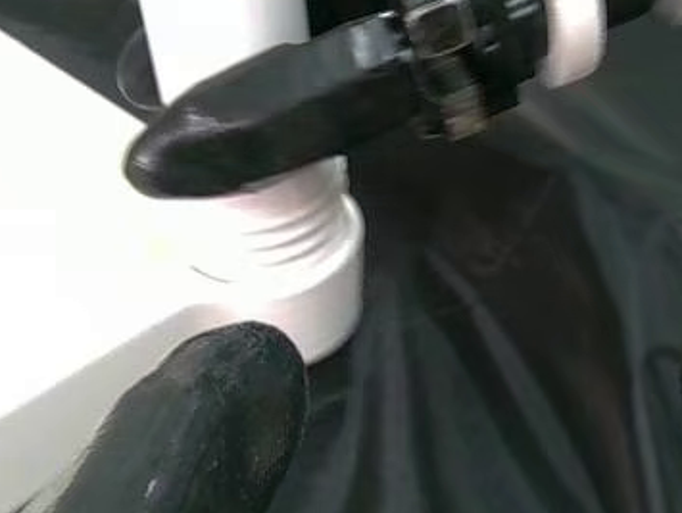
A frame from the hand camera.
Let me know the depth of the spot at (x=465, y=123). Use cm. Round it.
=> 17 centimetres
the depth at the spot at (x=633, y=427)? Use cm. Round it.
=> 20 centimetres
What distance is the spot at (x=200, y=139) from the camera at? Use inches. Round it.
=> 6 inches
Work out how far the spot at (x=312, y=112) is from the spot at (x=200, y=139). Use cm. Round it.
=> 2 centimetres
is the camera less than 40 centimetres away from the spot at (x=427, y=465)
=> yep
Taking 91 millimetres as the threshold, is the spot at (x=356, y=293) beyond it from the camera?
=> yep
